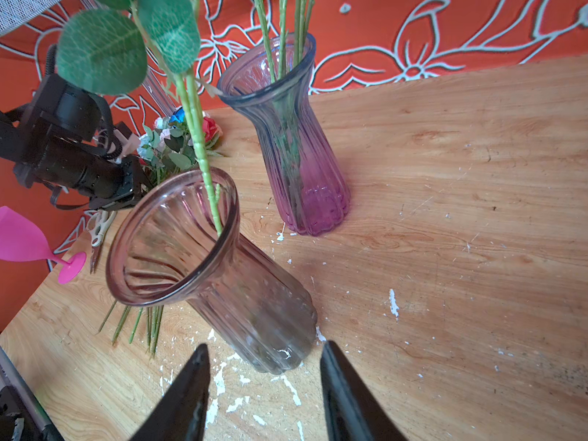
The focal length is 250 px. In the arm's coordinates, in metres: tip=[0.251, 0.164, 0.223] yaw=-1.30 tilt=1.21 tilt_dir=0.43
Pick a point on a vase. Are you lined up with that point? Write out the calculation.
Vase: at (310, 190)
Where the gripper would land if lowered straight down: (353, 410)
Error right in the image ≈ 0.004 m
Error up in the image ≈ 0.202 m
Image right, in the arm's axes = (cos(yaw), sin(yaw)) = (cos(-1.30), sin(-1.30)) = (0.267, -0.964)
Image up, in the arm's axes = (-sin(yaw), cos(yaw)) = (0.964, 0.267)
Move = error right × image right + error up × image up = 0.004 × (0.267, -0.964) + 0.202 × (0.964, 0.267) = (0.196, 0.050) m
New position = tip + move = (0.251, 0.164) + (0.196, 0.050) = (0.447, 0.214) m
Length of the move = √(0.196² + 0.050²) = 0.202 m
Lined up (within 0.02 m)? 0.202 ≥ 0.02, so no
